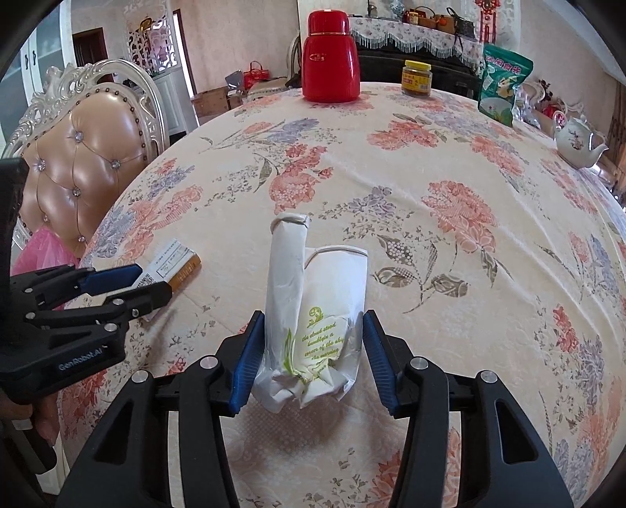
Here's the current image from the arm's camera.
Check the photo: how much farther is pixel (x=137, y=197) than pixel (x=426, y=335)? 13.4 centimeters
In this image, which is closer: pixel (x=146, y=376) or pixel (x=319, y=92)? pixel (x=146, y=376)
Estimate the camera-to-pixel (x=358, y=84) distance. 44.2 centimeters
